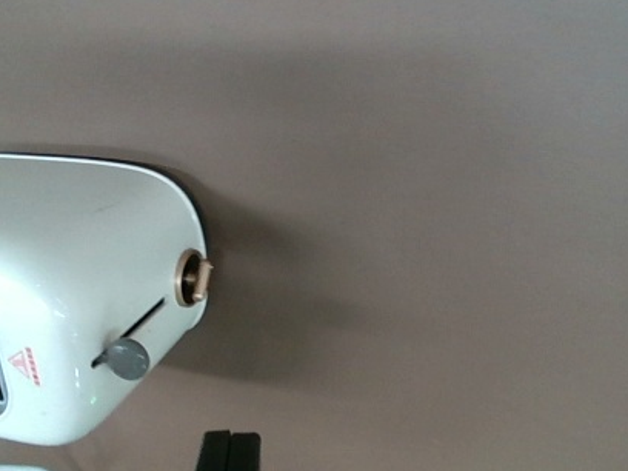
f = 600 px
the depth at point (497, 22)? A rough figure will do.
about 33 centimeters
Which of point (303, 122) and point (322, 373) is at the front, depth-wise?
point (303, 122)
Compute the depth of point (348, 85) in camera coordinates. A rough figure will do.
about 37 centimeters
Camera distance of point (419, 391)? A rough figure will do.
about 43 centimeters
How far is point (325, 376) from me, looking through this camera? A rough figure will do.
about 45 centimeters
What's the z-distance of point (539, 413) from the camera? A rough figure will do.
about 41 centimeters
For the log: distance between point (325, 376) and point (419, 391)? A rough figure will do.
about 7 centimeters
